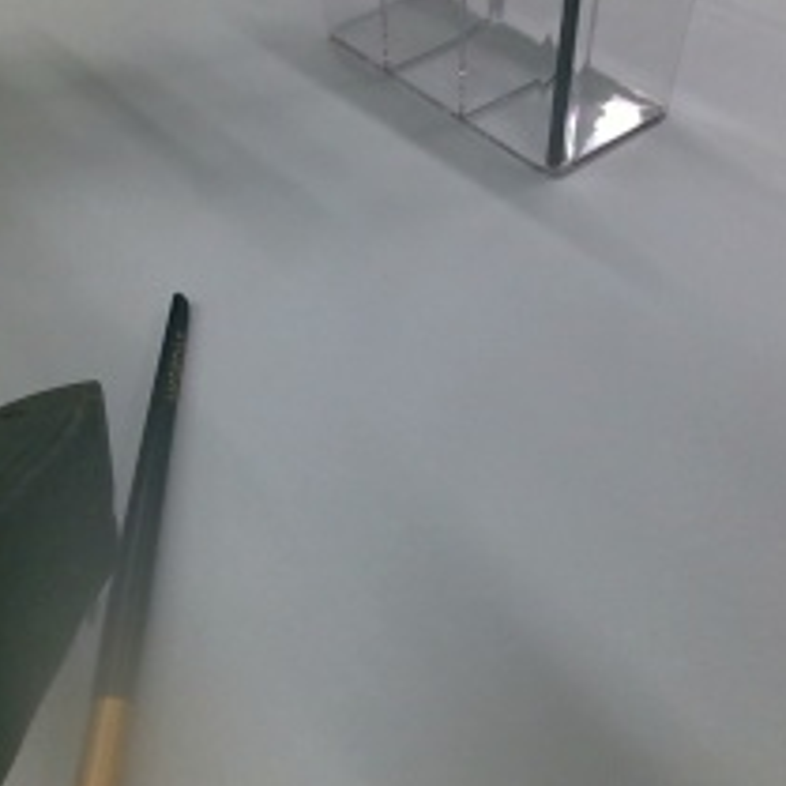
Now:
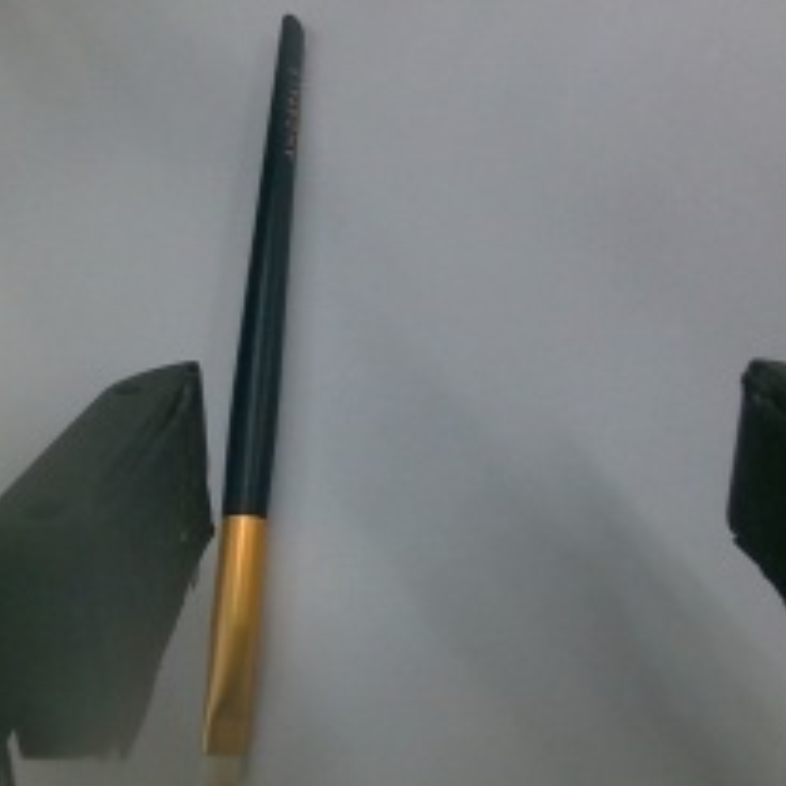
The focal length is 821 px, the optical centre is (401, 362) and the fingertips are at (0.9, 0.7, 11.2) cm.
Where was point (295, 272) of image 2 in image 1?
[175, 481]
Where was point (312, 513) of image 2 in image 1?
[194, 669]
